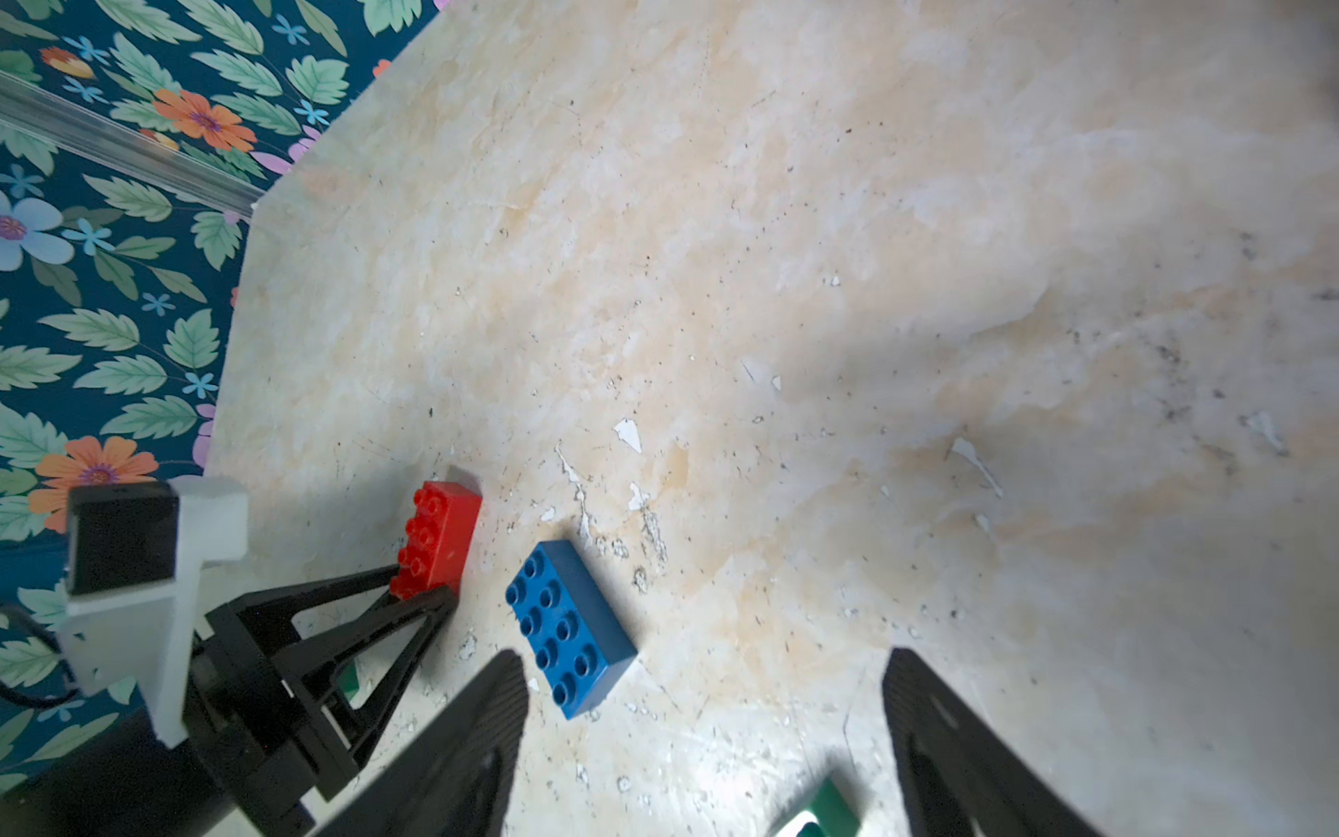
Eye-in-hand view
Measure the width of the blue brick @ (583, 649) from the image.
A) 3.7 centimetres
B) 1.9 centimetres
A
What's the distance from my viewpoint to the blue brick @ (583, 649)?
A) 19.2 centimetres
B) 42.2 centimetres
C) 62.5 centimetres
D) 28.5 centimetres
A
